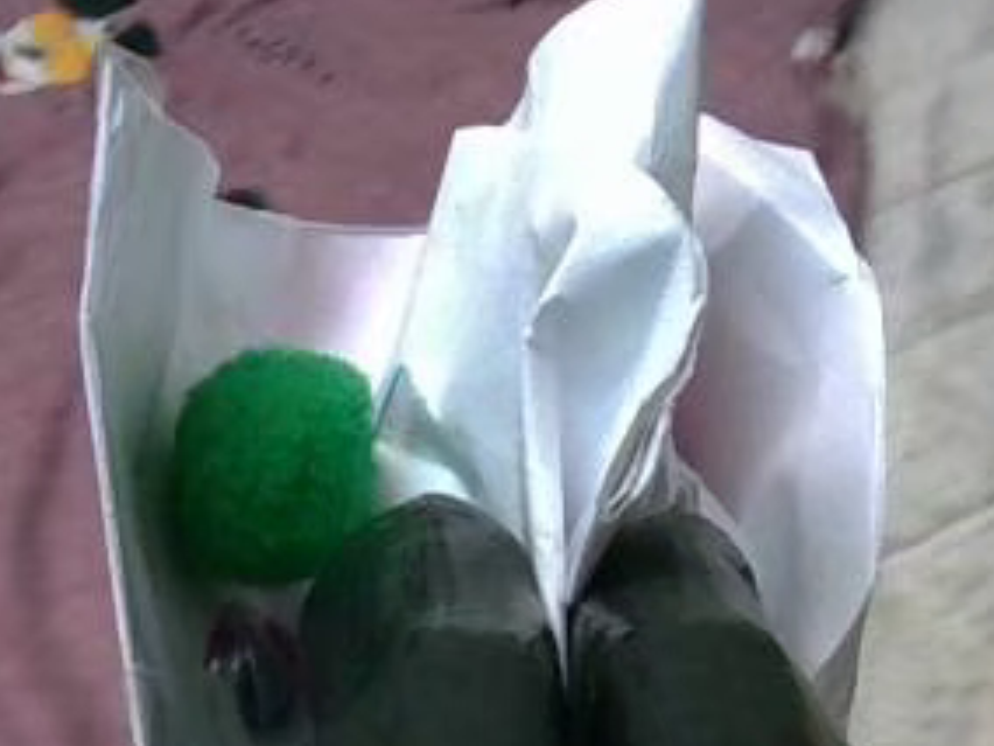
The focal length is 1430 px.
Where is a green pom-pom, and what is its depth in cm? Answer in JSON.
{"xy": [274, 432], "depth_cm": 10.4}
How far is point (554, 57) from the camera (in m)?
0.108
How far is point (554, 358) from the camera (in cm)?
9.0
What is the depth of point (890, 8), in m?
0.868
